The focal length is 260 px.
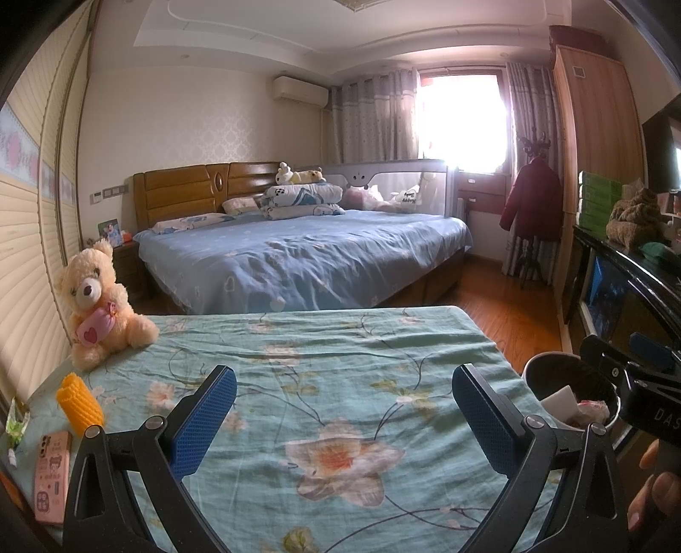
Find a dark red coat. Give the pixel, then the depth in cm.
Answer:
[531,199], 157.1 cm

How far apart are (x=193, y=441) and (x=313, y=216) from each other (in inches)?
71.55

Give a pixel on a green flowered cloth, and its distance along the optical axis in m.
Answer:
(324,366), 0.352 m

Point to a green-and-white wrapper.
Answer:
(15, 423)

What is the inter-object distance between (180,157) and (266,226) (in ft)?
4.494

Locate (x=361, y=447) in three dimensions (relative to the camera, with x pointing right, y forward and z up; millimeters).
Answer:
(16, 226, -151)

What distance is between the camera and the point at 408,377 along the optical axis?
0.324 metres

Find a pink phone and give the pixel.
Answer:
[52, 476]

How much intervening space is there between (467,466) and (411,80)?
3.154 meters

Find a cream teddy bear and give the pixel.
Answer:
(99,306)

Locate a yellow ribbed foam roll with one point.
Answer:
[79,402]

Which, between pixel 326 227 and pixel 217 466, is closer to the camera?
pixel 217 466

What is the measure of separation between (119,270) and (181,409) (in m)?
2.058

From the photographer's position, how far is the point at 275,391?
0.302 m

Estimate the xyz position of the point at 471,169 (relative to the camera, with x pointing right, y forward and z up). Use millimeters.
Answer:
(1260, 2206, 1233)

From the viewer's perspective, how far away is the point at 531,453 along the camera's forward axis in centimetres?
4.7

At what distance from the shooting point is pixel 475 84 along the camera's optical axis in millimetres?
1790

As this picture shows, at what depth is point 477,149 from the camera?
6.856ft

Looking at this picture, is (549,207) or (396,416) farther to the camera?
(549,207)

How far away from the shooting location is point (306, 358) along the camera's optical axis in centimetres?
36.6

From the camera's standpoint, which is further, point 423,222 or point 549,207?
point 549,207

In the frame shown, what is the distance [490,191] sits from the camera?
6.981 feet

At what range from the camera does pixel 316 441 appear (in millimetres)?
234
